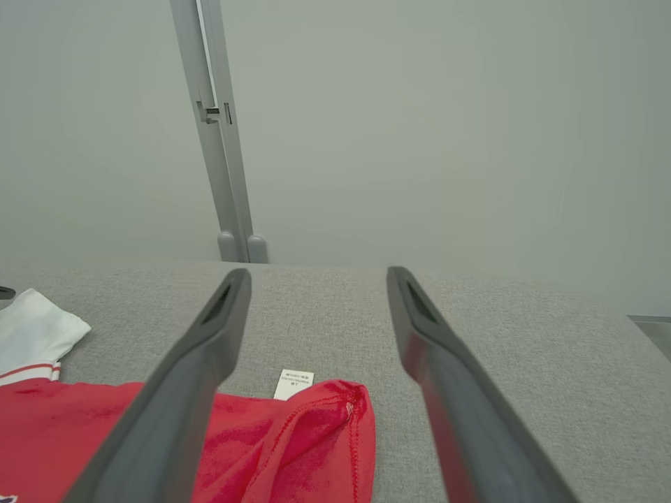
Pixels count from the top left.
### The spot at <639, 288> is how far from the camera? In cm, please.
74 centimeters.

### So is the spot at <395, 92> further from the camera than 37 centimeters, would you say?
Yep.

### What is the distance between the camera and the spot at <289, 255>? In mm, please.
750 millimeters.

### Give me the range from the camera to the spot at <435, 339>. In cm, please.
8 centimeters.

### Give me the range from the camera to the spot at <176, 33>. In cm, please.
53 centimeters.

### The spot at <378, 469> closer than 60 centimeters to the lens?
Yep.

